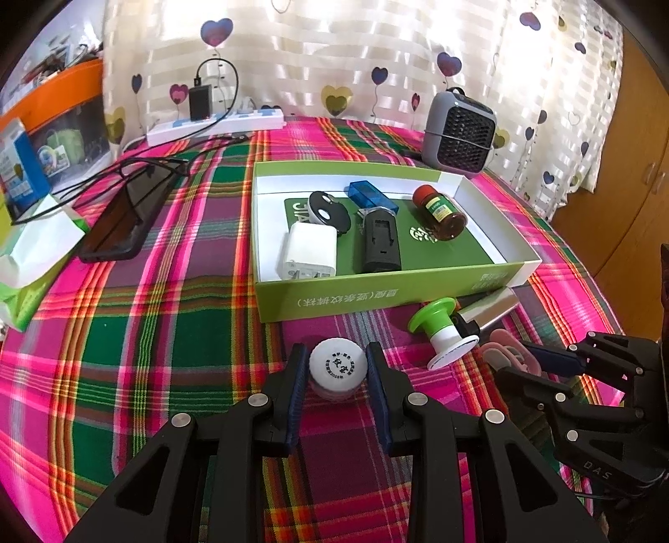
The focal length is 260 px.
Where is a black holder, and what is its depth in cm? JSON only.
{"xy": [379, 242], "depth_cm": 17.5}
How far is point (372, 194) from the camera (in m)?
0.228
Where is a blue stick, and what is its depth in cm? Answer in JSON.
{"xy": [370, 194], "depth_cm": 22.8}
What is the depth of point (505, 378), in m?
0.128
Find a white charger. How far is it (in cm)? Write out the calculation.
Location: (310, 251)
Endpoints: (284, 250), (336, 251)
Size in pixels = √((336 - 284)² + (251 - 250)²) = 52 px
Actual size ≈ 3.2 cm
Distance = focal length × actual size / size in pixels = 260 × 3.2 / 52 = 16.0 cm
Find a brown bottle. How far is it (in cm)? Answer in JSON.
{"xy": [439, 213], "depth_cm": 20.9}
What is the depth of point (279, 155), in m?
0.297
